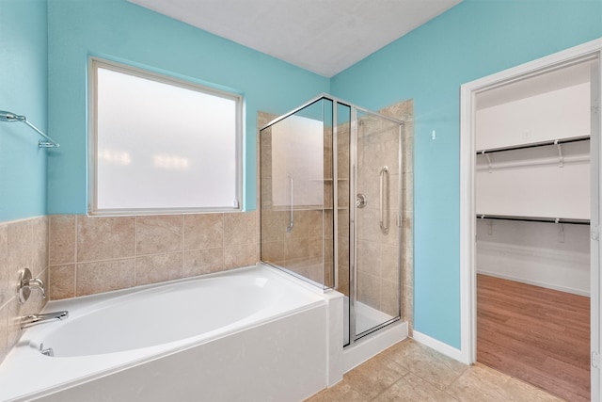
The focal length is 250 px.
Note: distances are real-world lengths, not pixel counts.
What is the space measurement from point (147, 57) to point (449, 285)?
9.45 ft

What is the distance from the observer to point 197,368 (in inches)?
45.4

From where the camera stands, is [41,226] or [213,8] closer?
[41,226]

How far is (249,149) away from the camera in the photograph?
93.7 inches

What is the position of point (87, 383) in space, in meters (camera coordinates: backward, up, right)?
(-0.93, -0.68, -0.80)

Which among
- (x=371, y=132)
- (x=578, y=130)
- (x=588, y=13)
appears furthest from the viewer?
(x=578, y=130)

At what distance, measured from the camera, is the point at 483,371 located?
1717mm

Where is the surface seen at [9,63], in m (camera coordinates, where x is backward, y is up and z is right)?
(-1.12, 0.62, -1.30)

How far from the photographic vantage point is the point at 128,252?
5.93 feet

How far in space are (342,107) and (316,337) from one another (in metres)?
1.60

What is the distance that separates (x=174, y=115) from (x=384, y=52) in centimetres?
199

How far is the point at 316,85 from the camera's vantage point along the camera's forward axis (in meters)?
2.88

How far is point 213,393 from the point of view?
1.18m

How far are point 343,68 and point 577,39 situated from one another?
1.82m

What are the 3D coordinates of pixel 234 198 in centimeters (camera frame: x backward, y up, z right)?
(-240, 3, -64)

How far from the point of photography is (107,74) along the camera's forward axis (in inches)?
72.9

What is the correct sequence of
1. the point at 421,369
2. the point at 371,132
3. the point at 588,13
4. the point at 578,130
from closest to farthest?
1. the point at 588,13
2. the point at 421,369
3. the point at 371,132
4. the point at 578,130

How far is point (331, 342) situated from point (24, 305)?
1.68 metres

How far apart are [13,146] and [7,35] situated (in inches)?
19.0

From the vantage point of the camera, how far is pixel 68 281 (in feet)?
5.37

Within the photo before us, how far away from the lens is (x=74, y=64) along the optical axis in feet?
5.44

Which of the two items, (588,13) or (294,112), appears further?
(294,112)

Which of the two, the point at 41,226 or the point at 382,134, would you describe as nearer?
the point at 41,226
